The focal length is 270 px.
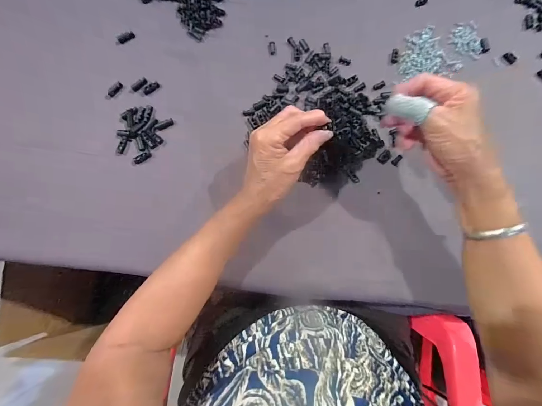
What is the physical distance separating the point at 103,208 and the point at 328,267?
13.56 inches

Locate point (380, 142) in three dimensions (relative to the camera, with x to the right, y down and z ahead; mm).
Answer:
(151, -83, 365)

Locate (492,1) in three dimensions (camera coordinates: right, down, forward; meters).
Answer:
(0.332, -0.302, 0.397)

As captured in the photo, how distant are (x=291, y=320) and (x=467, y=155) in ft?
0.931

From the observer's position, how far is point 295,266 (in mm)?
355

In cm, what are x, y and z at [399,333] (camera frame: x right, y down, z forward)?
(21.3, 21.7, 44.0)

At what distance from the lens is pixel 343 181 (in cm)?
35.9

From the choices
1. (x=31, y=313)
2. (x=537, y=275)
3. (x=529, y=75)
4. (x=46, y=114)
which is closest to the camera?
(x=537, y=275)

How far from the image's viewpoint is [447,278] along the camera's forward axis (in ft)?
1.130

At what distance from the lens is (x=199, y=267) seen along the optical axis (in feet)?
0.955

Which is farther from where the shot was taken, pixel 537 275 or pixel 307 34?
pixel 307 34

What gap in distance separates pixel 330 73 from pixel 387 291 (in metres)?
0.307

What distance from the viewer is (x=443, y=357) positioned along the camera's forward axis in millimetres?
374

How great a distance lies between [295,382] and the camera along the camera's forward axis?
0.247 m

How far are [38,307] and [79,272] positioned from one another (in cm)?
11.3

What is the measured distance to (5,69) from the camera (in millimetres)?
282

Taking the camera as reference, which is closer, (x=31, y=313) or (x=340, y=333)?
(x=340, y=333)

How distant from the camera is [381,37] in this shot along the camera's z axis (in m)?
0.392

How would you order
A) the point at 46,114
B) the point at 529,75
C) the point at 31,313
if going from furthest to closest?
the point at 31,313 > the point at 529,75 > the point at 46,114

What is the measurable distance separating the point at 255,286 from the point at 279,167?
166 millimetres

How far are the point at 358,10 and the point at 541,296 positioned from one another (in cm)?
42.3

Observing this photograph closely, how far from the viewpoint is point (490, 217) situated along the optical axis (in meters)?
0.272

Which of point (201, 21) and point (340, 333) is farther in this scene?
point (201, 21)
